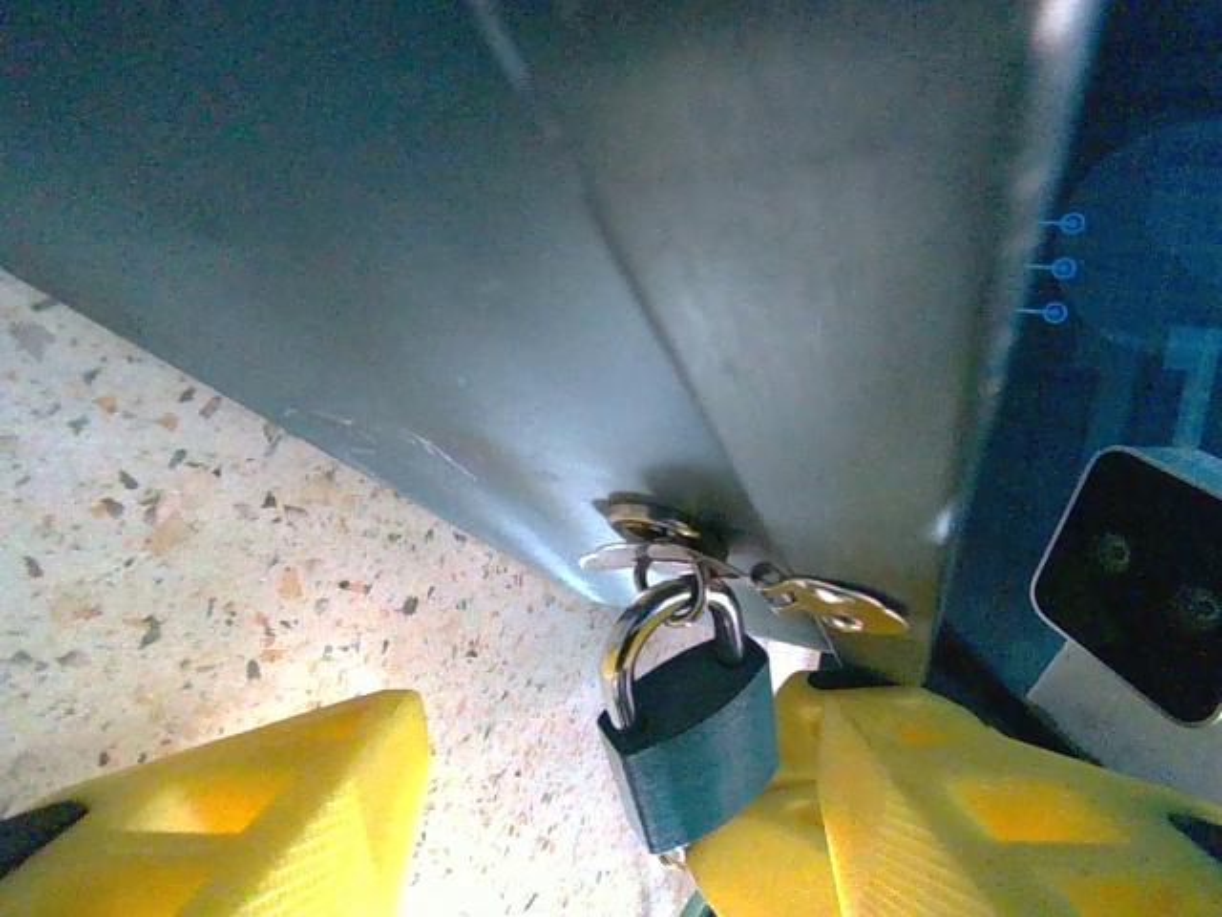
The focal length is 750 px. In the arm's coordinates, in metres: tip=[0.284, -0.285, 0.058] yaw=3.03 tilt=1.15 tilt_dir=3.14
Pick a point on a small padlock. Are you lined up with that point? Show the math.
Small padlock: at (692, 742)
Where the gripper would land if lowered vertically: (621, 730)
Gap right in the picture: about 0.003 m
Gap up in the picture: about -0.003 m
Picture right, in the arm's axes = (cos(yaw), sin(yaw)) = (cos(3.03), sin(3.03)) = (-0.994, 0.111)
Picture up, in the arm's axes = (-sin(yaw), cos(yaw)) = (-0.111, -0.994)
Move = gap right * picture right + gap up * picture up = 0.003 * (-0.994, 0.111) + (-0.003) * (-0.111, -0.994) = (-0.003, 0.003) m
Target = tip + move = (0.284, -0.285) + (-0.003, 0.003) = (0.281, -0.282) m
Length of the move = sqrt((-0.003)^2 + 0.003^2) = 0.004 m
Lined up (within 0.02 m)? 0.004 < 0.02, so yes
